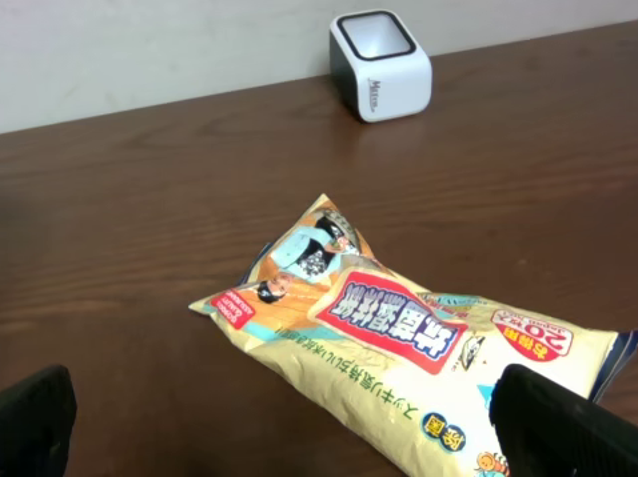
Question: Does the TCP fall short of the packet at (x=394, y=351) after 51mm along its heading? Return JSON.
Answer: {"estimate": true}

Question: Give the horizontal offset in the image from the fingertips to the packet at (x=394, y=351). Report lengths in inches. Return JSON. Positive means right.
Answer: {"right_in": 2.4}

